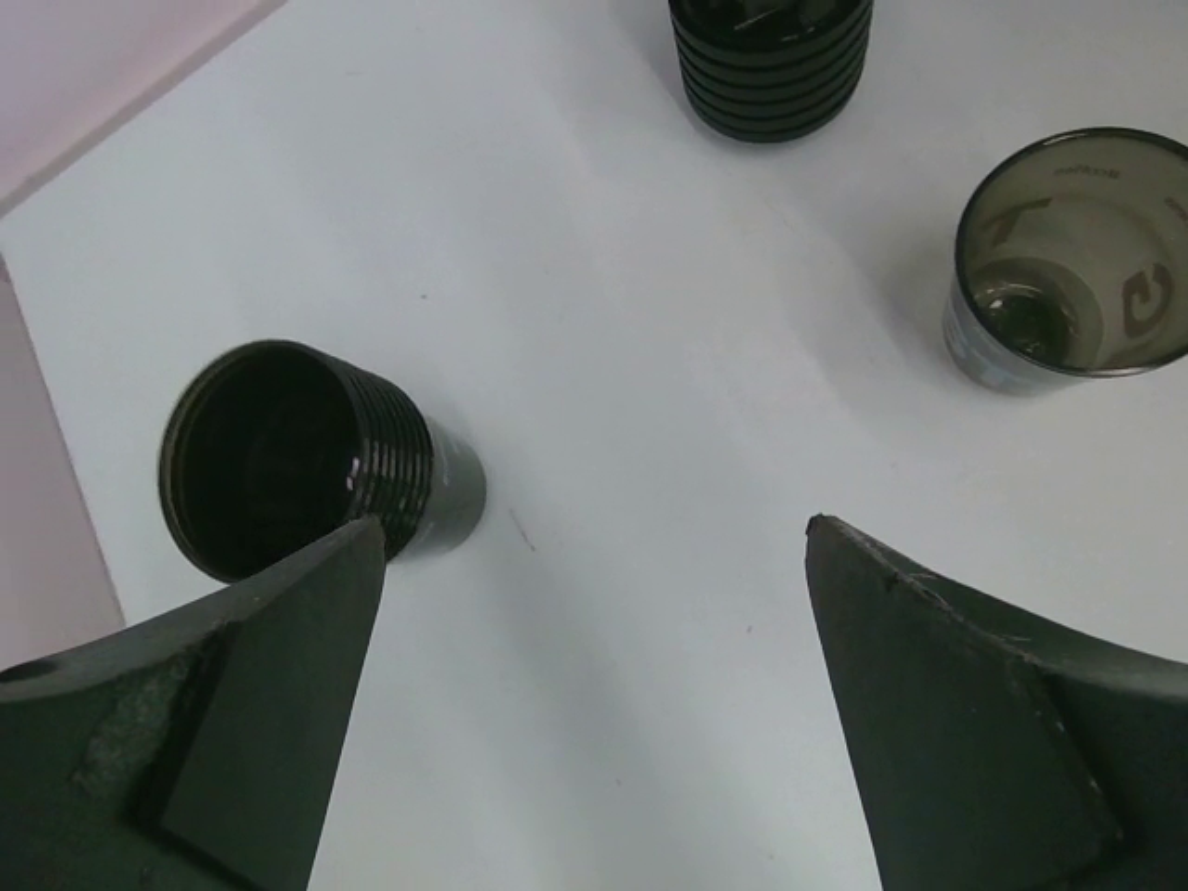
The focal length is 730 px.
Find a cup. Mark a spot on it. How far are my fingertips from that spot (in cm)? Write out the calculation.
Where the fingertips would meet: pixel (591, 537), depth ≈ 14.9 cm
Cup: pixel (1070, 286), depth ≈ 31.0 cm
Forward = object depth - fingertip depth = 31.0 - 14.9 = 16.1 cm
Right of the fingertips ≈ 20.5 cm
Down from the fingertips ≈ -8.9 cm
Distance = √(forward² + right² + down²) = √(16.1² + 20.5² + (-8.9)²) = 27.5 cm
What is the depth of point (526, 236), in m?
0.398
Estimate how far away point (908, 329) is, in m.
0.342
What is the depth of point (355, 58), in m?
0.448
